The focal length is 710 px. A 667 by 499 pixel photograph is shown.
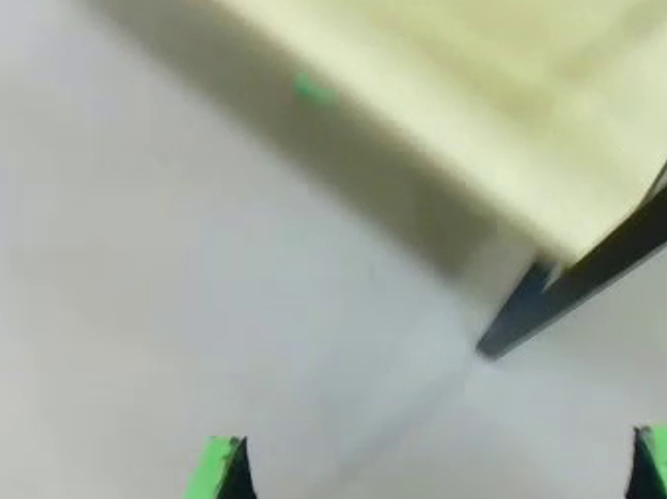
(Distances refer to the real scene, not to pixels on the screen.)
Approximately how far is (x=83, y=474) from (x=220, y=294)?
117mm

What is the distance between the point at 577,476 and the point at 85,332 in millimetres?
260

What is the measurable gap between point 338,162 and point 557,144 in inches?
7.23

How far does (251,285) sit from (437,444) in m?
0.121

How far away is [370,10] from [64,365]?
0.245 metres

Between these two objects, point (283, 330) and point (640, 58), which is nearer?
point (640, 58)

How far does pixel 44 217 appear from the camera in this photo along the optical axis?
0.367m

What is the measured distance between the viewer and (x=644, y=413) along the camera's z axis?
13.23 inches

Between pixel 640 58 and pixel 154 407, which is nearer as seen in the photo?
pixel 640 58

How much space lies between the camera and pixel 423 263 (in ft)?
1.173

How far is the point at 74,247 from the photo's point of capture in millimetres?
363

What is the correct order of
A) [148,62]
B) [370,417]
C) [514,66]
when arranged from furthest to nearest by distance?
[148,62] → [370,417] → [514,66]

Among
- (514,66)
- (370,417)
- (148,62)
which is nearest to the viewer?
(514,66)

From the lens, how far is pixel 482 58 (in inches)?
8.09

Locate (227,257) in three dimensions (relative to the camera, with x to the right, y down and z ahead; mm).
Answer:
(-54, 4, 361)

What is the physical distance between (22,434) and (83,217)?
0.392 ft

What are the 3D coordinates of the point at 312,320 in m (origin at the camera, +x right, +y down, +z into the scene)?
(-0.011, 0.035, 0.352)

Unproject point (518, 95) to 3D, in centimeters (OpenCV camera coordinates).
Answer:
(5.4, -4.6, 20.3)

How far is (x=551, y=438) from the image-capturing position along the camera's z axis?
0.335m

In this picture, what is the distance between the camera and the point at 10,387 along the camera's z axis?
0.347 metres

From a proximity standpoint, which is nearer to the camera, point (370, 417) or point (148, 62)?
point (370, 417)

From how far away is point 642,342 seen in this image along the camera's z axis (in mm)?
345

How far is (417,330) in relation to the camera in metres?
0.350
